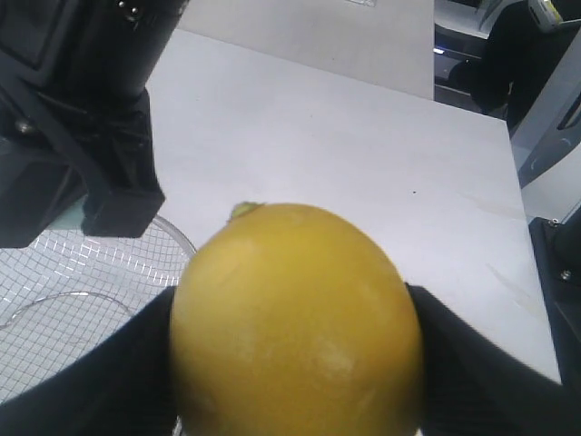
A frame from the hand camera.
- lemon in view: yes
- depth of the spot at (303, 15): 0.752 metres
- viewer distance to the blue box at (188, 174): not visible
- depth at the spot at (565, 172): 0.907 metres
